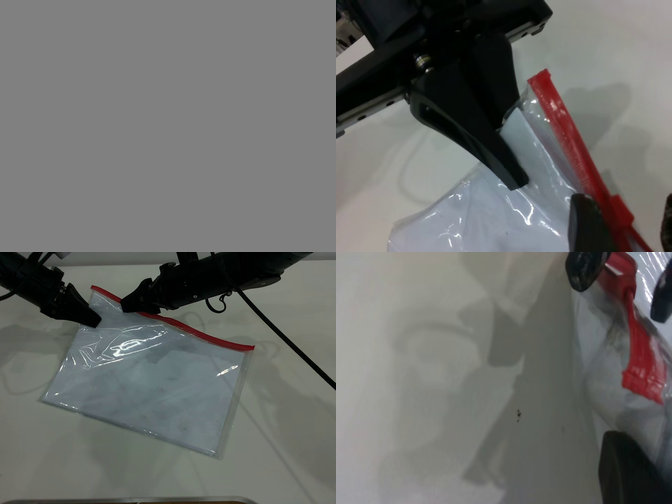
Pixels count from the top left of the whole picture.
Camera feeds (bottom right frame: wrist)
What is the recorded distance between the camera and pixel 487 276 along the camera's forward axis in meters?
0.235

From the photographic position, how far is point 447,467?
17.3 cm

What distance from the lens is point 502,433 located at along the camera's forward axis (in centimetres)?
19.0

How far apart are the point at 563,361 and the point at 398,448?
0.396ft

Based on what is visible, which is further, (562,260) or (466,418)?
(562,260)

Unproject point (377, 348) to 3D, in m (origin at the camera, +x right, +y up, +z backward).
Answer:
(-0.075, 0.019, -0.187)

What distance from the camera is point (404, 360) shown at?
7.40 inches

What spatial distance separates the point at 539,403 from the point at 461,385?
5.2 cm

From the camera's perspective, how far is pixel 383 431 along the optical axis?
16.9 centimetres

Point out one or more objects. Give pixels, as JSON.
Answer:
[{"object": "slider", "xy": [623, 278]}]

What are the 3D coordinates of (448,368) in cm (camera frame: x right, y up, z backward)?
(-3.6, 0.8, -19.4)

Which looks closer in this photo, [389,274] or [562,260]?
[389,274]

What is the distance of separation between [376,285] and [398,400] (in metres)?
0.079

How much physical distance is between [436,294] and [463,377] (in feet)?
0.204

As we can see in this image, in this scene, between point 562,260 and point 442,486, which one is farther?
point 562,260

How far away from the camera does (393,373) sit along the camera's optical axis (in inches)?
7.19

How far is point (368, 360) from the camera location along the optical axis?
0.182 m

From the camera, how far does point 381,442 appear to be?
167mm
